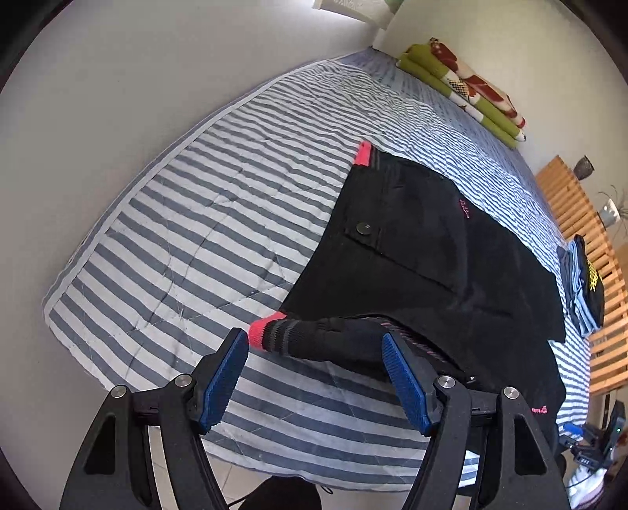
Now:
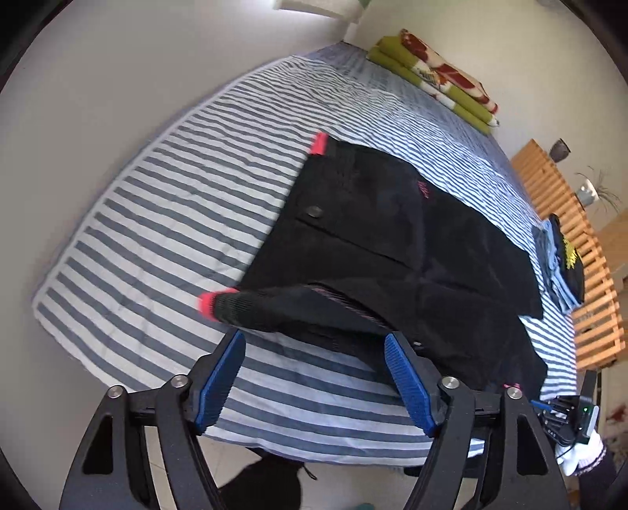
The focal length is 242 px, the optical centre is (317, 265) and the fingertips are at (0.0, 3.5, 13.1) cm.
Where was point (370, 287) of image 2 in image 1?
[428, 317]
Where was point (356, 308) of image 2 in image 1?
[415, 340]
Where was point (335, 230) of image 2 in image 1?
[383, 249]
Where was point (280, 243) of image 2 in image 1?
[328, 261]
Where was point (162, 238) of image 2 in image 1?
[195, 248]
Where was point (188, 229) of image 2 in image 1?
[226, 239]
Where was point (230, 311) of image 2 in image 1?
[282, 341]
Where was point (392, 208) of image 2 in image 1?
[438, 229]
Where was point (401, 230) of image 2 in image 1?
[446, 252]
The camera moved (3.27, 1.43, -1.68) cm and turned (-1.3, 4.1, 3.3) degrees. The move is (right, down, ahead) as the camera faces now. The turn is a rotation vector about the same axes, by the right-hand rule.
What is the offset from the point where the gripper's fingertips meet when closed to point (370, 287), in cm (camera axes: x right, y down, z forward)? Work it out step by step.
Match in image 1: (428, 317)
Lens distortion: too large to triangulate
Estimated depth: about 19.6 cm
Right of the camera = (x - centre x) * depth / focal length = (370 - 317) * 19.6 / 242 = 4.3 cm
Down from the camera = (y - centre y) * depth / focal length = (287 - 265) * 19.6 / 242 = 1.8 cm
Offset = (right, down, depth) - fingertips = (4.3, 1.8, 19.6) - (0.0, 3.5, 13.1) = (4.3, -1.7, 6.5) cm
Would closing now pinch that exact spot? no
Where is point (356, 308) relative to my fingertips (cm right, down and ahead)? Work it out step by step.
Match in image 1: (415, 340)
Lens distortion: too large to triangulate
Estimated depth: about 17.8 cm
Right of the camera = (x - centre x) * depth / focal length = (356 - 317) * 17.8 / 242 = 2.9 cm
Down from the camera = (y - centre y) * depth / focal length = (308 - 265) * 17.8 / 242 = 3.2 cm
Offset = (right, down, depth) - fingertips = (2.9, 3.2, 17.8) - (0.0, 3.5, 13.1) = (2.9, -0.3, 4.7) cm
Would closing now pinch that exact spot? no
